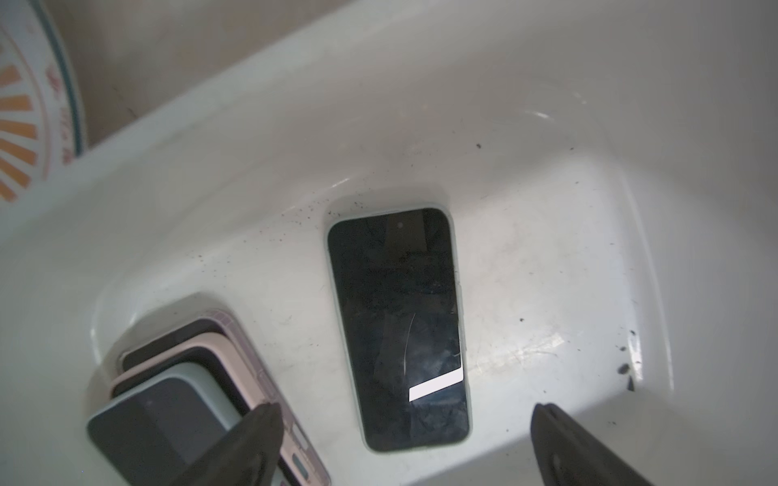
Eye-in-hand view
Measured at the fingertips, my distance to the matte pink-cased phone located at (x=212, y=341) is 11.8 cm.
